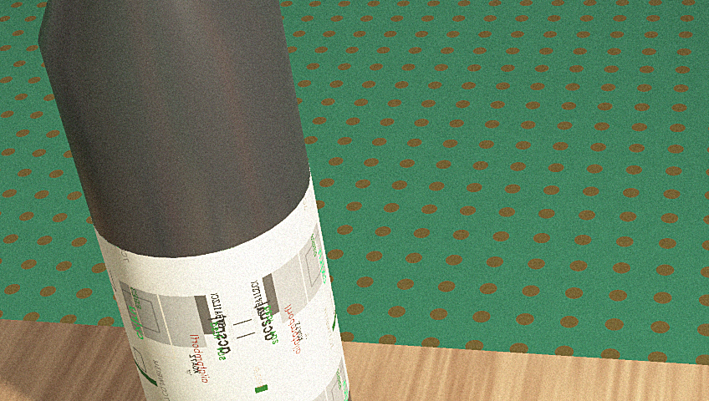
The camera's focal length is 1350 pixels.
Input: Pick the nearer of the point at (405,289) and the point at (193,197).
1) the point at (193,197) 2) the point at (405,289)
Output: 1)
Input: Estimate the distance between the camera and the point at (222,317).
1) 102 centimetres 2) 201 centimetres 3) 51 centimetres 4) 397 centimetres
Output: 3)
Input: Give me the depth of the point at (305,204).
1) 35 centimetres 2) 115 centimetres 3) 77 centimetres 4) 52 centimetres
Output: 4)
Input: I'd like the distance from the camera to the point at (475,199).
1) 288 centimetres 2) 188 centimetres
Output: 2)
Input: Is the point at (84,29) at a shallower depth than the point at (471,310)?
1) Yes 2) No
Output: 1)
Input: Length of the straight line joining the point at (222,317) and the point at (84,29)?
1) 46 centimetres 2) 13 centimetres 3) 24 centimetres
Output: 2)
